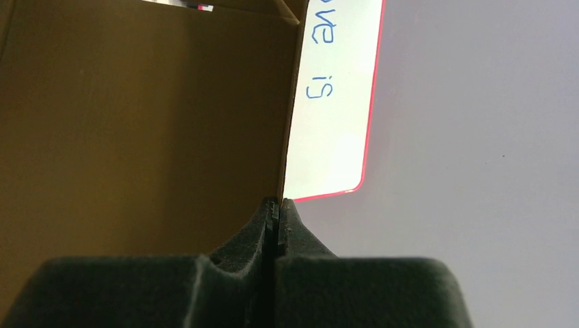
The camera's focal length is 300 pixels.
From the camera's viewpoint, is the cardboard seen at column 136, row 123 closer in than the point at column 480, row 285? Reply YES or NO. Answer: YES
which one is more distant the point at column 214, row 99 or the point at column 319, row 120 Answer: The point at column 319, row 120
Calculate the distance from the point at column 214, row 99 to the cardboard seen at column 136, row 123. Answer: Roughly 0.051 metres
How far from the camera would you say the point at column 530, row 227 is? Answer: Roughly 0.510 metres
